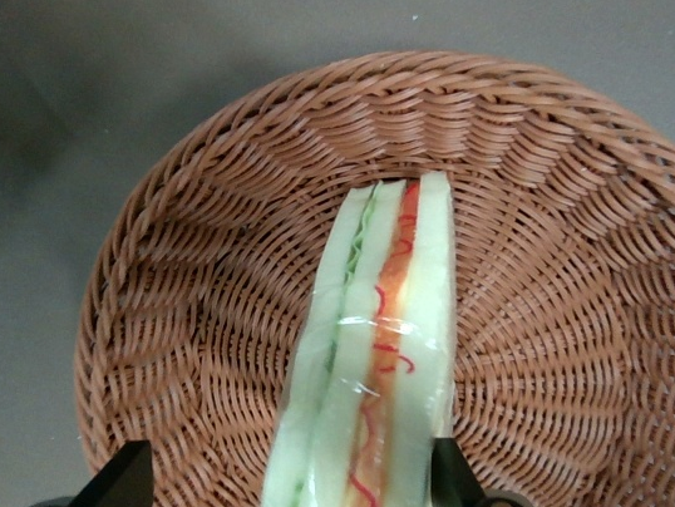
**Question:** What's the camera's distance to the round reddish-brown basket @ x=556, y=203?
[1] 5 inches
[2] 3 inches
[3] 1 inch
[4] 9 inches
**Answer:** 4

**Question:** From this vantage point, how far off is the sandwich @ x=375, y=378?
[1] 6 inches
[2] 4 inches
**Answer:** 1

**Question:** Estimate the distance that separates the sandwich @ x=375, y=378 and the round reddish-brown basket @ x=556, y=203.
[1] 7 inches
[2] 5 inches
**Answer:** 2

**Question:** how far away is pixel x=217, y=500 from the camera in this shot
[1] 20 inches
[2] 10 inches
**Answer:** 2

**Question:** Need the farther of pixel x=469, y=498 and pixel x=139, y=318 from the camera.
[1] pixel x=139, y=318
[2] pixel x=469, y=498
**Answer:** 1

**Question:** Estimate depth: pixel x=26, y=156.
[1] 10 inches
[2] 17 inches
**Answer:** 1

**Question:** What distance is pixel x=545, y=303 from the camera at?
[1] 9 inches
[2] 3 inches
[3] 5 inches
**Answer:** 1

